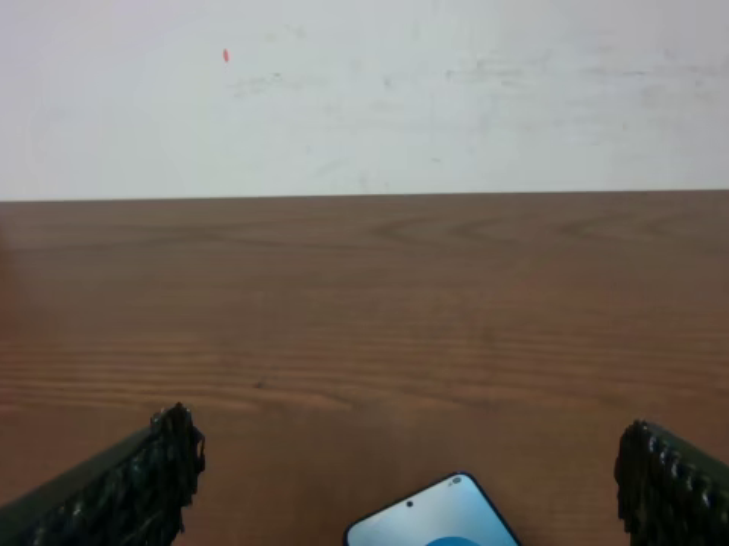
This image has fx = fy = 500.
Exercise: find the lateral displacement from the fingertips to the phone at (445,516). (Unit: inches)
For the phone at (445,516): 0.8 inches to the right.
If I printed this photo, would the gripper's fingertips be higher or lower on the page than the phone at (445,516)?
In the photo, the gripper's fingertips appear higher than the phone at (445,516).
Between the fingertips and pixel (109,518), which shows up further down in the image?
Pixel (109,518) is further down in the image.
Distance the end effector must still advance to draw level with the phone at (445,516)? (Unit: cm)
It's 9.7 centimetres.
